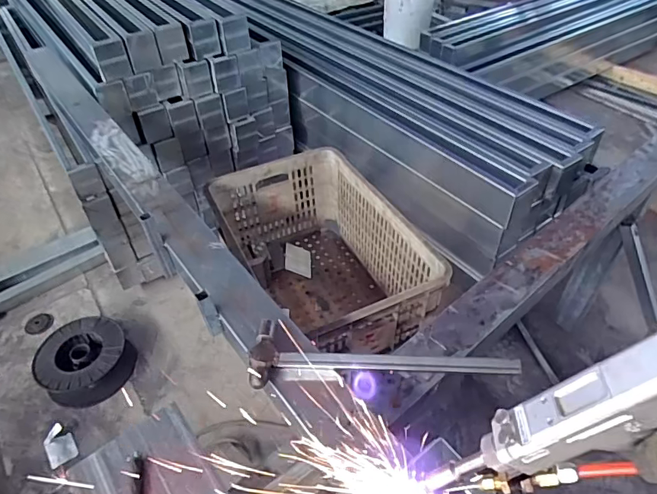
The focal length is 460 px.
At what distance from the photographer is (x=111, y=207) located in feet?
4.504

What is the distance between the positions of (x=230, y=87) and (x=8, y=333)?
3.575 ft

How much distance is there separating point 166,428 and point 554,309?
1.253 metres

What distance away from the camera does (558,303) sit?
143.3cm

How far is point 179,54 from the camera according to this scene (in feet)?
4.150

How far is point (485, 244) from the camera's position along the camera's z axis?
1142 millimetres

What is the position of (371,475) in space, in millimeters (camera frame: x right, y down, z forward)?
(39, 206, 418)

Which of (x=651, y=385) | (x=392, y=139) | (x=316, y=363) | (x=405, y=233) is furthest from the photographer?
(x=392, y=139)

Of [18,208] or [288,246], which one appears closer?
[288,246]

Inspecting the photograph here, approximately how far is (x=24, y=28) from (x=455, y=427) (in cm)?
228.2

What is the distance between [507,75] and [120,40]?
1725mm

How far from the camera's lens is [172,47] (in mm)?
1248

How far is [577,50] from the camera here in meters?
2.362

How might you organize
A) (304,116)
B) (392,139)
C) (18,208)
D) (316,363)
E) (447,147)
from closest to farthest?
(316,363) < (447,147) < (392,139) < (304,116) < (18,208)

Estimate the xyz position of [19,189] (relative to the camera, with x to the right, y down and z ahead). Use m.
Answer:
(-1.371, -0.257, 2.056)

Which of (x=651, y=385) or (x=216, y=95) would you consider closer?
(x=651, y=385)

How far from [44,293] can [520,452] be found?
1.732 m

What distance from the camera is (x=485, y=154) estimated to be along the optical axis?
1092 mm

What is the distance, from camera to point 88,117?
3.698ft

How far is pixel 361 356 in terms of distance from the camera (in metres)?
0.591

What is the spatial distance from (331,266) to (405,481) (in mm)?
851

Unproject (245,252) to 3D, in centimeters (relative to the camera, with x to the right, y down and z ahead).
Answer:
(-21.4, 1.3, 119.7)

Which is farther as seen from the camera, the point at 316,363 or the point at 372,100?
the point at 372,100
